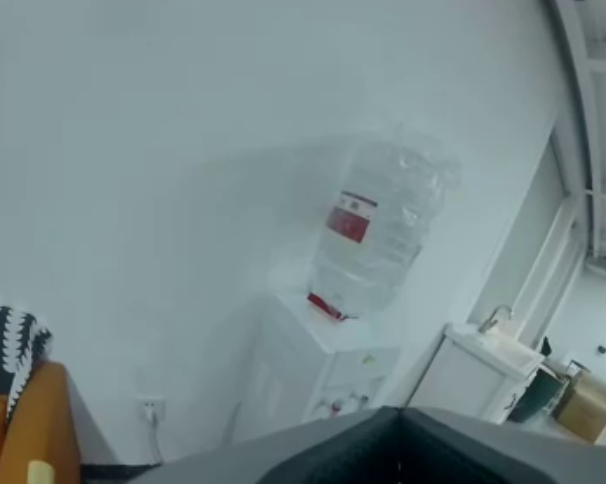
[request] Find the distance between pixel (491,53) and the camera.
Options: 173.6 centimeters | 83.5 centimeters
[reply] 83.5 centimeters
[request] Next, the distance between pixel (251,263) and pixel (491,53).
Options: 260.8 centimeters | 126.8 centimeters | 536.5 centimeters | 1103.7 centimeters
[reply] 126.8 centimeters
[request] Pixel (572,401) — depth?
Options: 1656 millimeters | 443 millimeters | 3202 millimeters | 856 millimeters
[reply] 1656 millimeters
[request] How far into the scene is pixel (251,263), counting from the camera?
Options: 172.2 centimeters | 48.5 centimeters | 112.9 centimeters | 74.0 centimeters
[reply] 74.0 centimeters
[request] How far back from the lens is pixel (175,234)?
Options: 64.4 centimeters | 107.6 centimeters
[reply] 64.4 centimeters
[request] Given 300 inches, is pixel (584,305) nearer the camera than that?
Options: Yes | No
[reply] Yes
